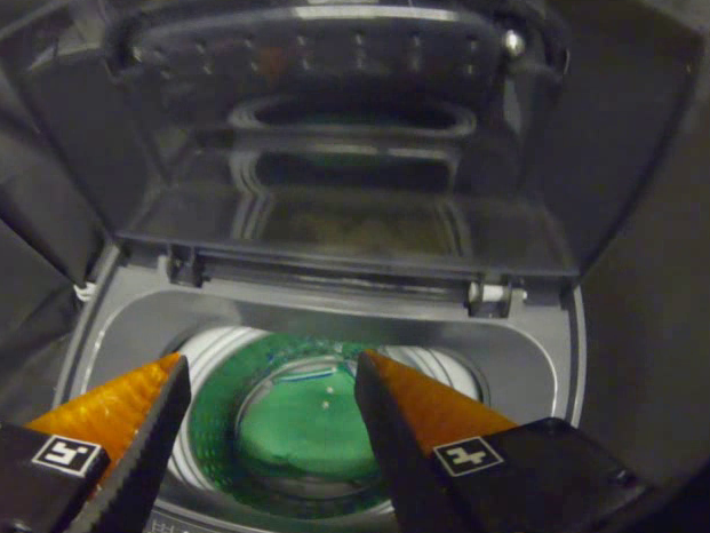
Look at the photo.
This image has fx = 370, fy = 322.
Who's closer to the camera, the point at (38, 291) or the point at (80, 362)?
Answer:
the point at (80, 362)
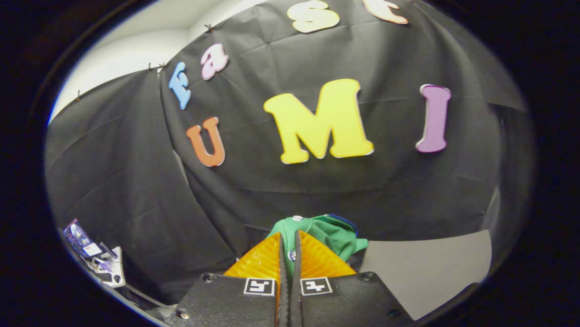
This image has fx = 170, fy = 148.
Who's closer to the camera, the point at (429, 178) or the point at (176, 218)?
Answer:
the point at (429, 178)
